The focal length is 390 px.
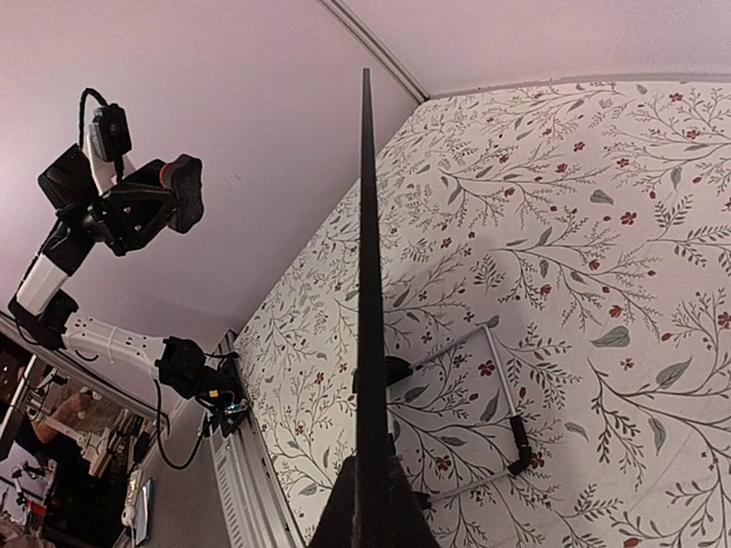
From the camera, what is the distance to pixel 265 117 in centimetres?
77.1

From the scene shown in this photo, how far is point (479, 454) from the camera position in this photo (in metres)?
0.30

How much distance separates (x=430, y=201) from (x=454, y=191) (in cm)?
4.4

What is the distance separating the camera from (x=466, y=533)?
10.13 inches

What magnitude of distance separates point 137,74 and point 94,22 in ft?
0.54

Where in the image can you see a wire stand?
(519, 434)

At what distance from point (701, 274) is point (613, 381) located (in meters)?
0.12

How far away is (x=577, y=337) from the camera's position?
294 millimetres

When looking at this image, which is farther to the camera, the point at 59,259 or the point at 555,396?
the point at 59,259

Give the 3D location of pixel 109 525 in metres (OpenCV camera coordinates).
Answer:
(-2.348, 2.308, 2.476)

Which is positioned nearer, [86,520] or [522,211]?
[522,211]

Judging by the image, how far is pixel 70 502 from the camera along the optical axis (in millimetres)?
2419

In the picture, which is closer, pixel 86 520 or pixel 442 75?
pixel 442 75

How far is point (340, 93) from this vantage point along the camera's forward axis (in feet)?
2.71

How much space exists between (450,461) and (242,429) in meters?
0.40

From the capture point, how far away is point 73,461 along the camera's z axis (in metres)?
2.58

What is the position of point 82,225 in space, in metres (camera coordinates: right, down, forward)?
(-0.351, -0.057, 0.391)

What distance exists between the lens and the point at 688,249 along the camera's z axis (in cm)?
25.1
